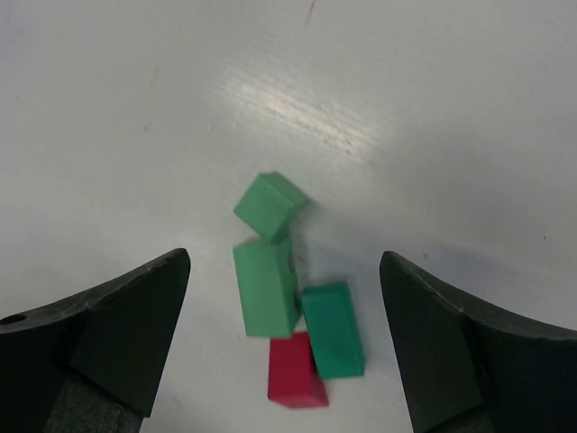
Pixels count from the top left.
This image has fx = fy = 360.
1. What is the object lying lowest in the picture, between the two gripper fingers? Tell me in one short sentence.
It is a red block.
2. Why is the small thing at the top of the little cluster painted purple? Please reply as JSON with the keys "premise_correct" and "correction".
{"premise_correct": false, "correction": "It is green, not purple."}
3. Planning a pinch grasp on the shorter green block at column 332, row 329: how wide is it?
0.03 m.
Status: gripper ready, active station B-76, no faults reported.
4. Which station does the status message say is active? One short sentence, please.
The active station is B-76.
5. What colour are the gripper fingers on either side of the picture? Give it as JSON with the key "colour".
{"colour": "black"}
